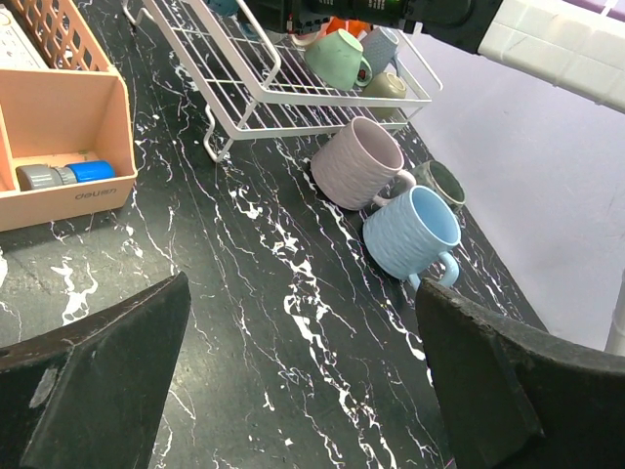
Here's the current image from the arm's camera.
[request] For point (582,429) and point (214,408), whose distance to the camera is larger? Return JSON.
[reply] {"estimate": "point (214,408)"}
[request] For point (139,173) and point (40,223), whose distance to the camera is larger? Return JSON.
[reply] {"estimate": "point (139,173)"}
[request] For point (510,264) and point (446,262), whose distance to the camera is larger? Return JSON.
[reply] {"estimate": "point (510,264)"}
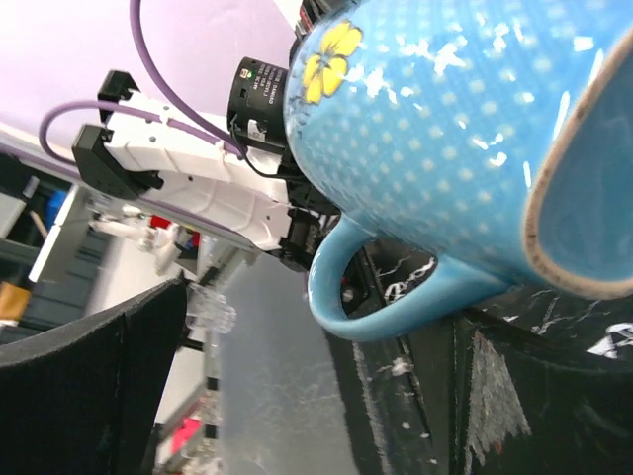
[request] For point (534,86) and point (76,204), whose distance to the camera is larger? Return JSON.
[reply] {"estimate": "point (76,204)"}
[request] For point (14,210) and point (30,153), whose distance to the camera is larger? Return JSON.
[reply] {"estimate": "point (14,210)"}
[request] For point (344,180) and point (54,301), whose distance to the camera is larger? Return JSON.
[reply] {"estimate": "point (54,301)"}
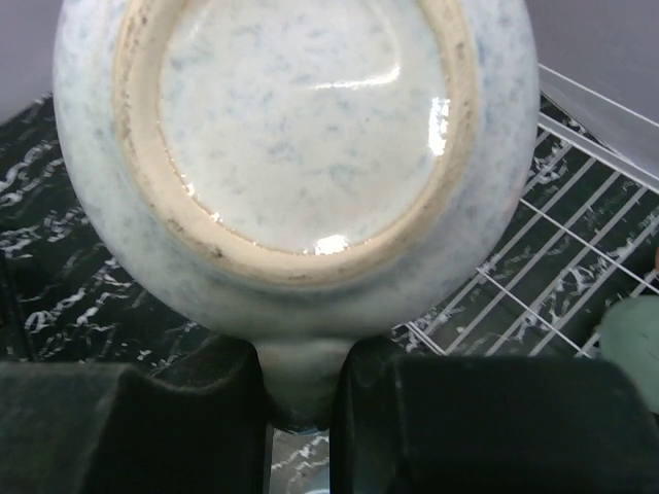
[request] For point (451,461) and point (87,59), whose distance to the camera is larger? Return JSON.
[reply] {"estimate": "point (87,59)"}
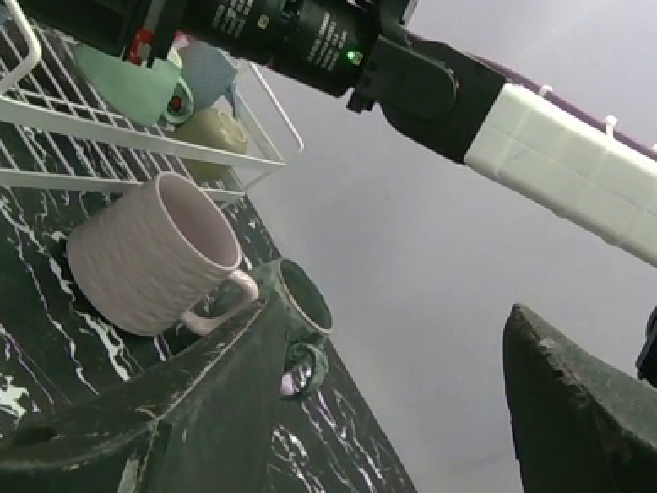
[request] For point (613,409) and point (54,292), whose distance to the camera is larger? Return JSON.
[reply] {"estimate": "point (54,292)"}
